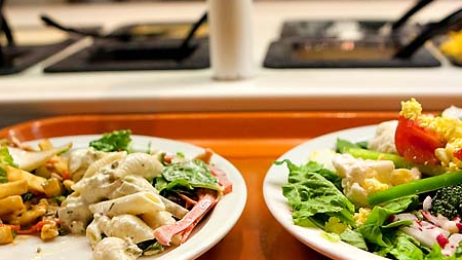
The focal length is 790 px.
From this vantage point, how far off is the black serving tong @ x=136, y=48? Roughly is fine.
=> 95 cm.
